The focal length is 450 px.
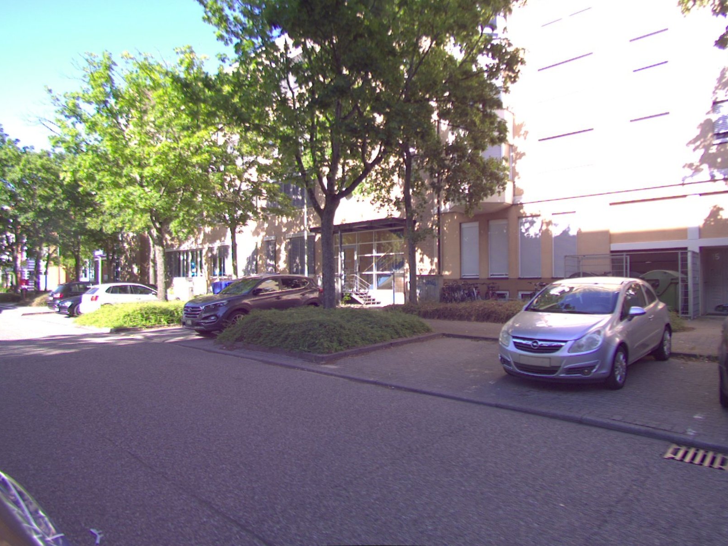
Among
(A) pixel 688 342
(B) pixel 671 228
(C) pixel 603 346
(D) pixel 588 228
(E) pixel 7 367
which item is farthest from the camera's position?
(D) pixel 588 228

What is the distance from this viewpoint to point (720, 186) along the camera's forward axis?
1378 cm

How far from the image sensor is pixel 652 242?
1511 centimetres

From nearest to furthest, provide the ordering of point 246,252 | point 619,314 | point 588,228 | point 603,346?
point 603,346 < point 619,314 < point 588,228 < point 246,252

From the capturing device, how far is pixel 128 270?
44952 millimetres

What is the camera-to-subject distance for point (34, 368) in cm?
831

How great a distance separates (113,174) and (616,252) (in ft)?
61.3

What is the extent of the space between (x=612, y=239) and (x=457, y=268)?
6.41m

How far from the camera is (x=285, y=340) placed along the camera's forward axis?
959 centimetres

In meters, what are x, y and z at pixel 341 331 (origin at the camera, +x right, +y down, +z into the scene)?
(-0.45, 1.18, 9.36)

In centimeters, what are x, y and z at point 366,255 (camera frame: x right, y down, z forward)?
(17, -107, 2811)

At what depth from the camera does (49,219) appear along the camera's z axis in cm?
3047

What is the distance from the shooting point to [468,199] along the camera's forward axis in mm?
15011

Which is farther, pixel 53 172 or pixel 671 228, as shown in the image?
pixel 53 172

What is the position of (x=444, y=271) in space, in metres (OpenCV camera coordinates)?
(3.70, -0.07, 20.69)

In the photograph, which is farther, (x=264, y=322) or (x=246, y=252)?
(x=246, y=252)

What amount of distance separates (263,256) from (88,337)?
55.9 feet

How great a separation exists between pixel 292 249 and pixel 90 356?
18865mm

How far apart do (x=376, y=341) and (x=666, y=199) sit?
1164cm

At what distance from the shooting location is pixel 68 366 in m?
8.59

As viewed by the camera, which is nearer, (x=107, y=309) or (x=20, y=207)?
(x=107, y=309)

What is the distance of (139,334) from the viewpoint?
14.4 m

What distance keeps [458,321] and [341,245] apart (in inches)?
416
